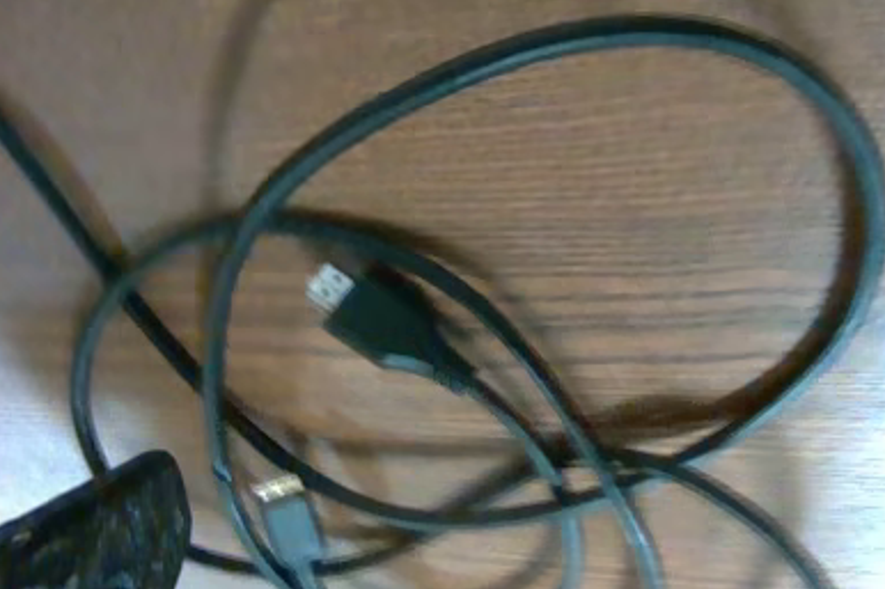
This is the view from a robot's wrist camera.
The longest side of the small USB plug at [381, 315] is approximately 6 cm.
